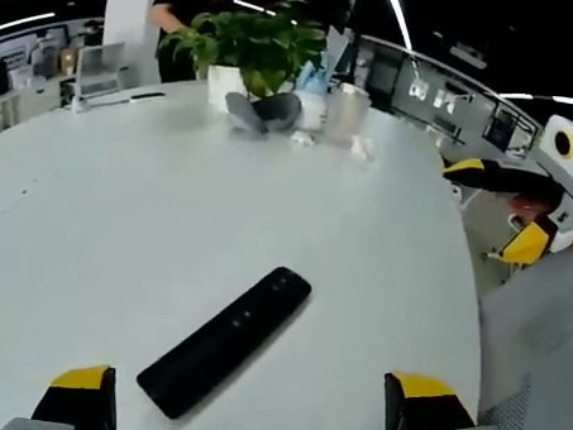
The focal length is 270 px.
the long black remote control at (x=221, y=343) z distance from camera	15.8 cm
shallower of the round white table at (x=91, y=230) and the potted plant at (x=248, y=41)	the round white table
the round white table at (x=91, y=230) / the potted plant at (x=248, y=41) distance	47.5 cm
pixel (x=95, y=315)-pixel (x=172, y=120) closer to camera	pixel (x=95, y=315)
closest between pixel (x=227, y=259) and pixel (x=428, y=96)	pixel (x=227, y=259)
